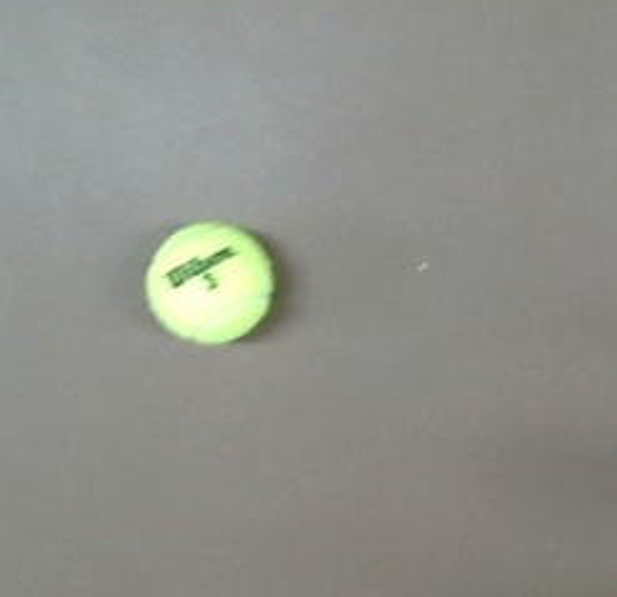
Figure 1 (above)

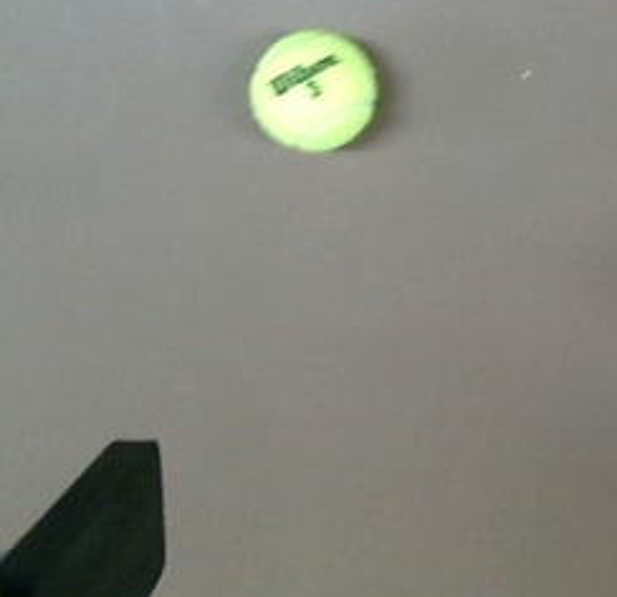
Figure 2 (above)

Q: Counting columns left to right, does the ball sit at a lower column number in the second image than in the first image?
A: No
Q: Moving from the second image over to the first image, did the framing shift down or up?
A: Up
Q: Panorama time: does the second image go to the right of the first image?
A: No
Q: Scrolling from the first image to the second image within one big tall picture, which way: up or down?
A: Down
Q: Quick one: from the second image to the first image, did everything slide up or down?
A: Down
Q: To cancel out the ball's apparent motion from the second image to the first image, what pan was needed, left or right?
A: Left
